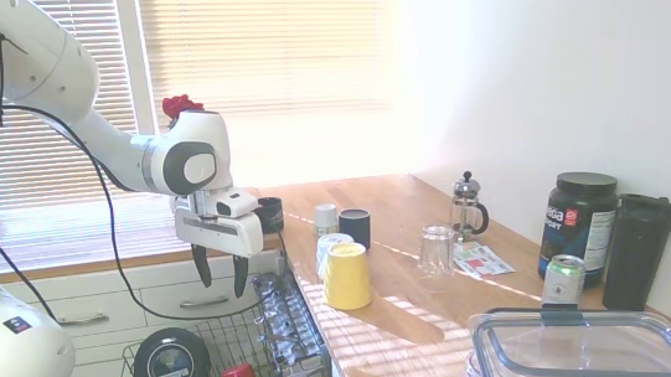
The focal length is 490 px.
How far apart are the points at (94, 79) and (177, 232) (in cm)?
40.9
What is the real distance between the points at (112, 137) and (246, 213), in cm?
25.3
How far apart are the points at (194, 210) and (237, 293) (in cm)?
18.2
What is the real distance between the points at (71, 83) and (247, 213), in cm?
36.9
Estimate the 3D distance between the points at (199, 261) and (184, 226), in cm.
7.6
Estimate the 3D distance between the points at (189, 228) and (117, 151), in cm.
21.0
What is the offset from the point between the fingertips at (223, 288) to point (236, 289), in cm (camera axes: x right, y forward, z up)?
3.0, -3.8, 0.0
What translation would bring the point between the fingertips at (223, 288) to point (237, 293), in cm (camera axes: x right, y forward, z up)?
3.2, -3.6, -0.7
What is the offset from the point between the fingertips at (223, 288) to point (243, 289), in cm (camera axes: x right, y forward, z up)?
4.3, -2.5, -0.1
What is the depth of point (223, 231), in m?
0.896
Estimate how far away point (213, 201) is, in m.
0.857
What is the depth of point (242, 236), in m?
0.864
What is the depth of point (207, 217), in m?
0.892
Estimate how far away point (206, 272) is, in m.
0.989
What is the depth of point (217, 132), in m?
0.833
